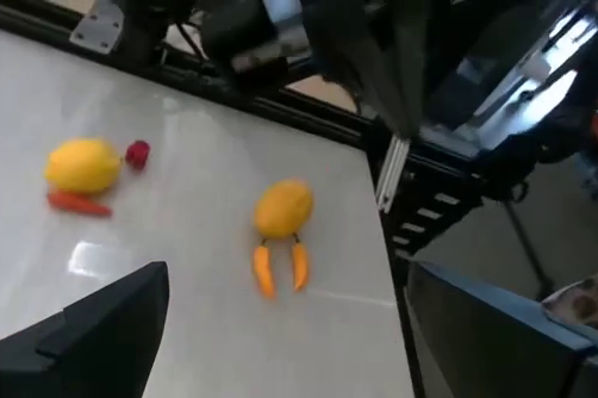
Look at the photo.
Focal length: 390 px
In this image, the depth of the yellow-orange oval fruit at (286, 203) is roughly 39.8 cm.
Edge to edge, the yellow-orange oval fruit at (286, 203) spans 7.2 cm.
